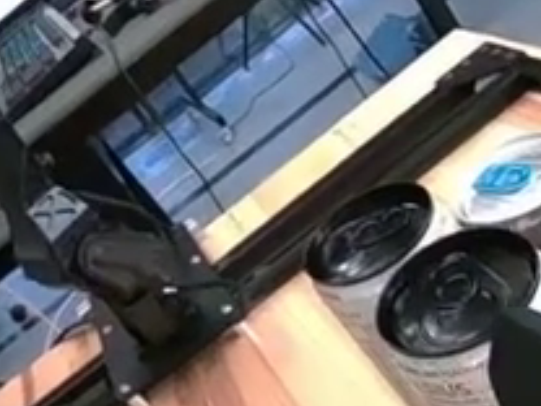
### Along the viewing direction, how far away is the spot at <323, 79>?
3193 millimeters.

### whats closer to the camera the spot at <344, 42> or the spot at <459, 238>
The spot at <459, 238>.

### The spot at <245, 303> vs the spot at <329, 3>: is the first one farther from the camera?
Nope.

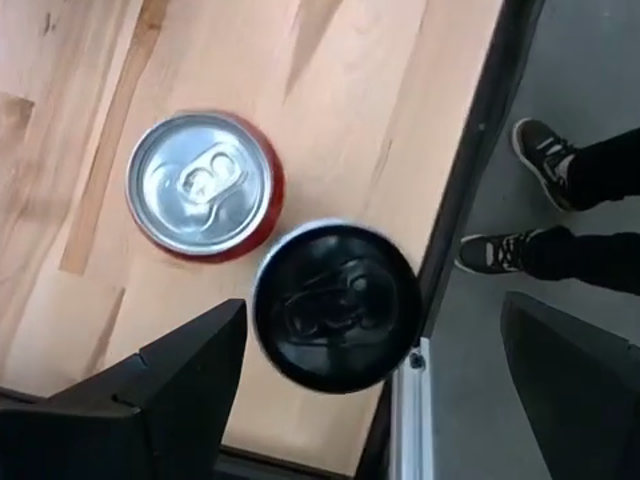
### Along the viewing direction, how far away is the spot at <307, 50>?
288 millimeters.

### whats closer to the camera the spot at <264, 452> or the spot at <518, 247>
The spot at <264, 452>.

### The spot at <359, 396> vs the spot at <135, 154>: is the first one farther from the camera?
Yep.

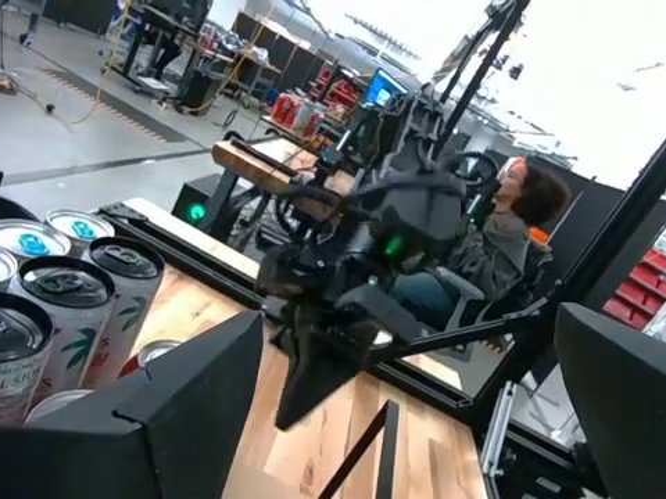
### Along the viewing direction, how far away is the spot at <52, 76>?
4474 millimeters.

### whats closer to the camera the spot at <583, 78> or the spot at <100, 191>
The spot at <100, 191>.

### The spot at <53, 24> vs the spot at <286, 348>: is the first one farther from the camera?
Yep.

